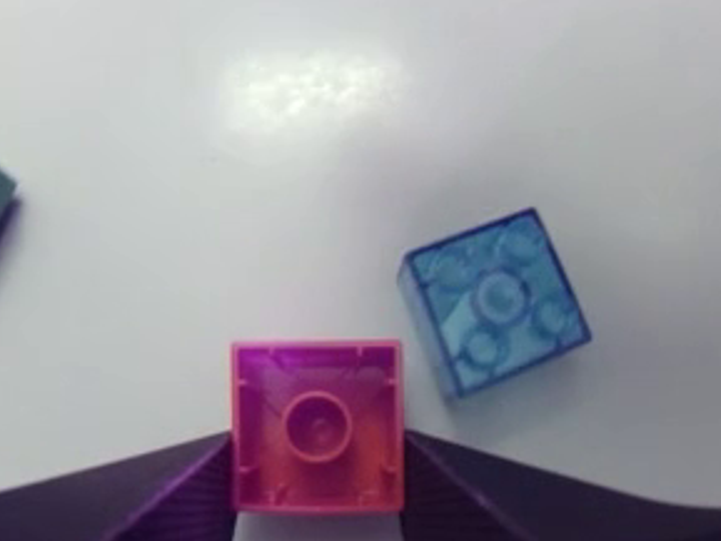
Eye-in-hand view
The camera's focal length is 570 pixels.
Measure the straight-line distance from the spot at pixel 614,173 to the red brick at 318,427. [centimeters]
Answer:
That's roughly 10.3 cm.
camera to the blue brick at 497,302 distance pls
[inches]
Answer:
The depth is 4.4 in.
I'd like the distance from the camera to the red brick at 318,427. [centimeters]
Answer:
Roughly 10.4 cm from the viewpoint.
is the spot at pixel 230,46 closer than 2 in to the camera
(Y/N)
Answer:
N
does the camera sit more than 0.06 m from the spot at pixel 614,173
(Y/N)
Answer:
Y
